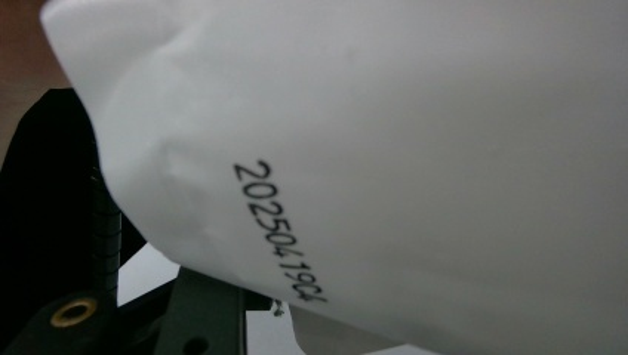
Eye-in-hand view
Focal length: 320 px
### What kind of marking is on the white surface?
A line of printed black characters

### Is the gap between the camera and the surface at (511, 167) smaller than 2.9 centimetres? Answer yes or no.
no

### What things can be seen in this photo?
A large white bag-like item fills most of the view, with dark gripper parts at the lower left, including a brass-coloured ring.

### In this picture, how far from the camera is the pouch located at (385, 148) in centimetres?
4.9 centimetres

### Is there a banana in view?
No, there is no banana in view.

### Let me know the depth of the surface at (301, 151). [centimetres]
5.2 centimetres

